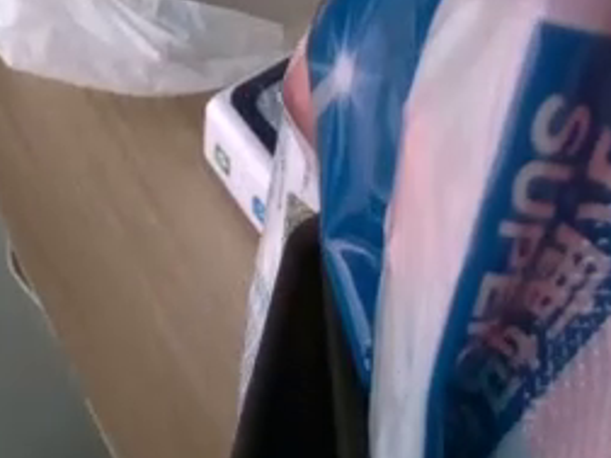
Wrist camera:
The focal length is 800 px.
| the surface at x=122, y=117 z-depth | 54 cm |
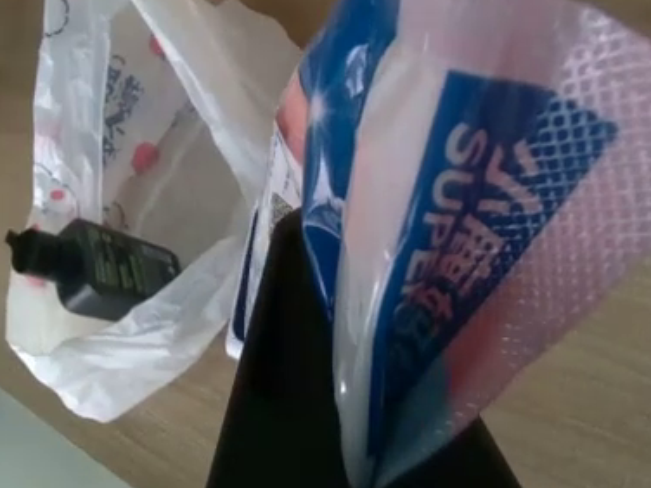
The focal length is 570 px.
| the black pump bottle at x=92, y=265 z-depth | 37 cm |
